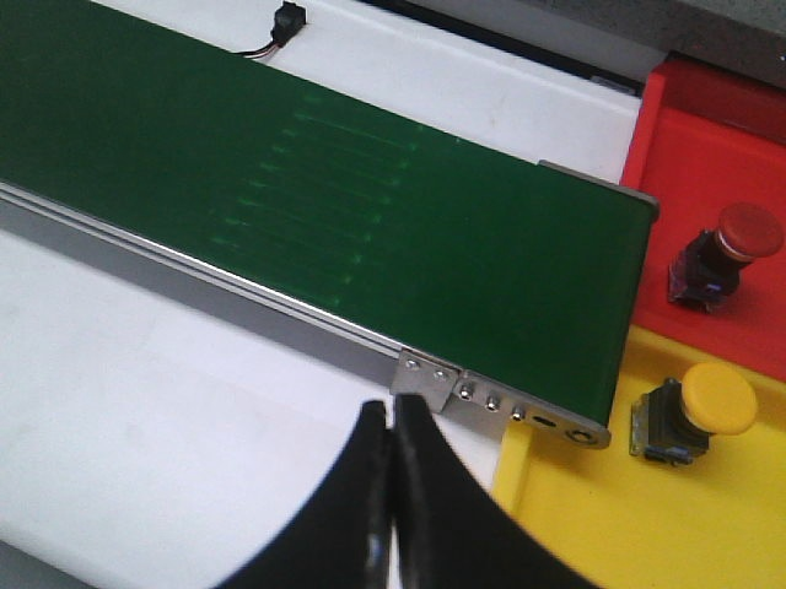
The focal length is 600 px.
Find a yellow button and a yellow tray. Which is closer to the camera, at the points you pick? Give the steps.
Yellow button: pixel (719, 399), depth: about 30.9 cm
Yellow tray: pixel (634, 522), depth: about 34.9 cm
Comparison: 30.9 < 34.9
Answer: yellow button
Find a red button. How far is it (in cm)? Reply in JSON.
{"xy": [749, 227], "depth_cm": 36.2}
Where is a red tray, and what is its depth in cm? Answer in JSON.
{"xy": [708, 147], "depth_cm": 49.5}
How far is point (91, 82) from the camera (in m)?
0.39
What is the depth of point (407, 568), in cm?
8.7
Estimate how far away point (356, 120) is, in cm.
38.7
